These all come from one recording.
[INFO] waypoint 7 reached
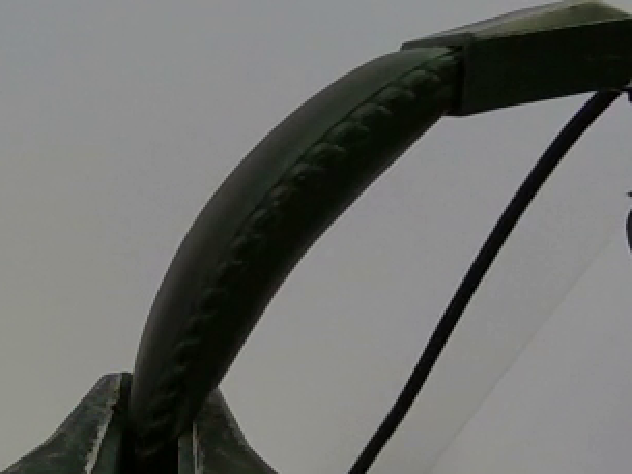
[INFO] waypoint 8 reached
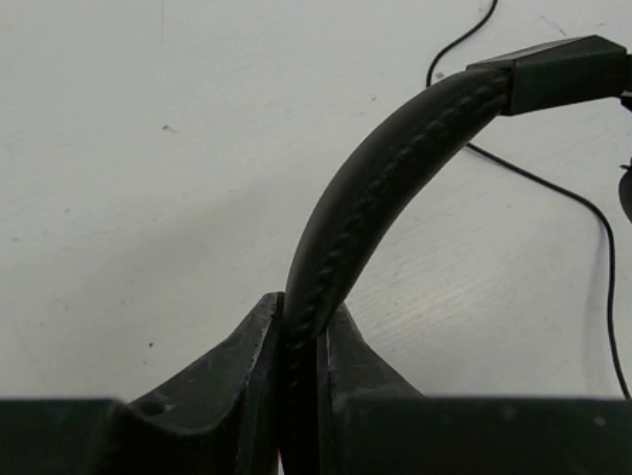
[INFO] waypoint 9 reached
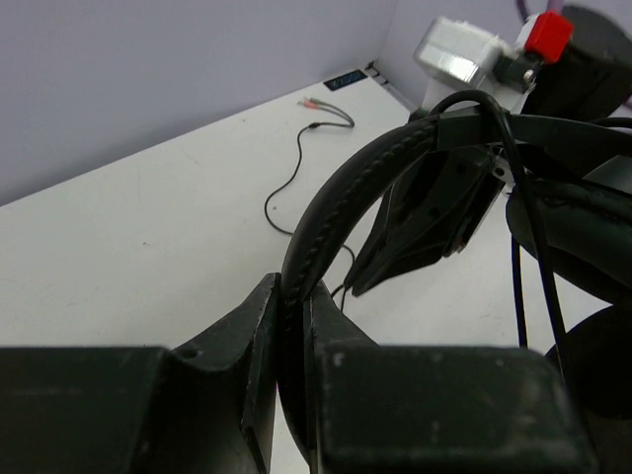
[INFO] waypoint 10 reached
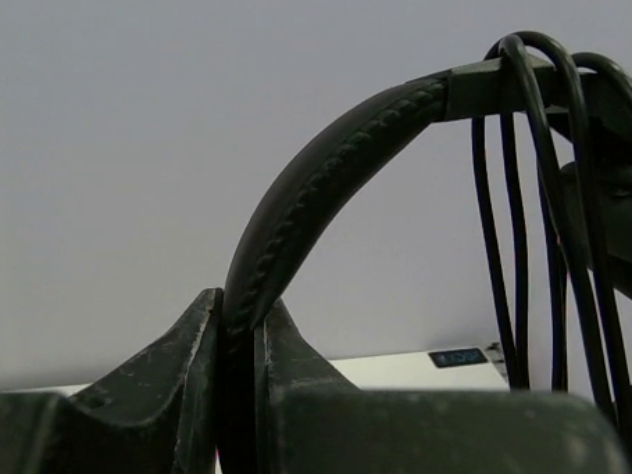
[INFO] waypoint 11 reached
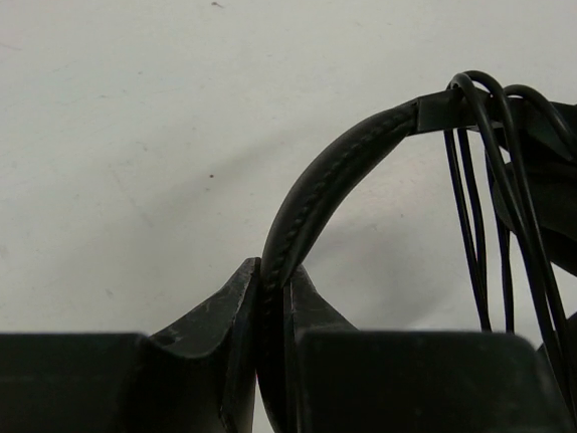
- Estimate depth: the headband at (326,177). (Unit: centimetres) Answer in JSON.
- {"result_cm": 11.5}
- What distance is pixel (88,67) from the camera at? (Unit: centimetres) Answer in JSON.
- {"result_cm": 33.8}
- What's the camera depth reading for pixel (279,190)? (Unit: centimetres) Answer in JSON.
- {"result_cm": 32.2}
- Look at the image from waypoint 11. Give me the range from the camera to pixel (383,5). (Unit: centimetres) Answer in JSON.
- {"result_cm": 34.5}
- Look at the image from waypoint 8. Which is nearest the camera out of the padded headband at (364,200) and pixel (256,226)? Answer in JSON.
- {"result": "padded headband at (364,200)"}
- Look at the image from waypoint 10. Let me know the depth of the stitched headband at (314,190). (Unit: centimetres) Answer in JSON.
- {"result_cm": 11.5}
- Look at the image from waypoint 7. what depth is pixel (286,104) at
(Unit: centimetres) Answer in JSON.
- {"result_cm": 67.4}
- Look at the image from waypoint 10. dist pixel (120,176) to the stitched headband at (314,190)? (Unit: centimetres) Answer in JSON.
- {"result_cm": 47.4}
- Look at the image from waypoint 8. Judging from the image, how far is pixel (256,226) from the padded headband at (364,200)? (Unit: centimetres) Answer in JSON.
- {"result_cm": 27.6}
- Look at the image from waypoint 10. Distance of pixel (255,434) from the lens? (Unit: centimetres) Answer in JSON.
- {"result_cm": 11.0}
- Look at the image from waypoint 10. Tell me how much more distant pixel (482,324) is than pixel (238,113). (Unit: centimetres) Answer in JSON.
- {"result_cm": 41.2}
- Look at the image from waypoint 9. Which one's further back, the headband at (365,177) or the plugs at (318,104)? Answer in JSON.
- {"result": "plugs"}
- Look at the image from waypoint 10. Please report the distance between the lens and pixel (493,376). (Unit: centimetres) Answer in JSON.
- {"result_cm": 93.7}
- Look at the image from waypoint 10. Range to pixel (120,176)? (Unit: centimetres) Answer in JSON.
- {"result_cm": 54.2}
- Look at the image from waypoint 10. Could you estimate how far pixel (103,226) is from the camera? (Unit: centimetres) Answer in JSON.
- {"result_cm": 57.1}
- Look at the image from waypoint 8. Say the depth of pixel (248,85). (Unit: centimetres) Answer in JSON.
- {"result_cm": 41.5}
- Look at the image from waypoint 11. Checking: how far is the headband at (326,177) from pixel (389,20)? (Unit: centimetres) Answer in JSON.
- {"result_cm": 28.8}
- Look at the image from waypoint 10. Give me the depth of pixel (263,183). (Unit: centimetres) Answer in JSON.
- {"result_cm": 61.1}
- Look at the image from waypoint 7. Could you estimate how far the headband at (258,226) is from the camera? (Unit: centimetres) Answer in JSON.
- {"result_cm": 10.9}
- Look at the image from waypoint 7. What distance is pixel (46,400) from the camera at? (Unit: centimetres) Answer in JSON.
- {"result_cm": 73.5}
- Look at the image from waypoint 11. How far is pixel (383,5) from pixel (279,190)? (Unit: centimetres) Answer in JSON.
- {"result_cm": 18.7}
